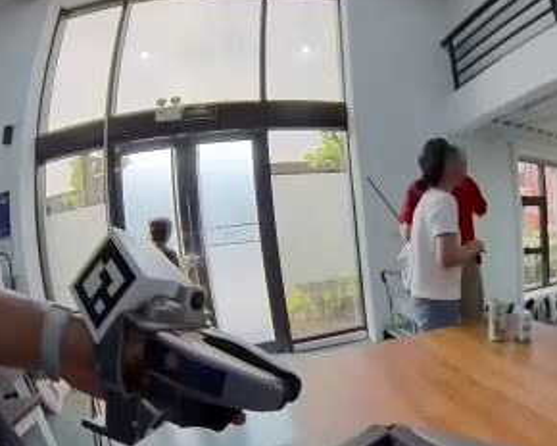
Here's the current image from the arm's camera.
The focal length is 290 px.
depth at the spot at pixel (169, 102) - 3.31 metres.
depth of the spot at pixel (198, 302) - 0.27 metres.
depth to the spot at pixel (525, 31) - 2.01 metres.
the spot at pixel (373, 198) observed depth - 3.07 metres.
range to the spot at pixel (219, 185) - 3.35 metres.
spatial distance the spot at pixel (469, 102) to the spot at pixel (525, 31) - 0.95 metres.
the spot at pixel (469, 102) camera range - 2.67 metres.
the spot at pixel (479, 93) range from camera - 2.51 metres.
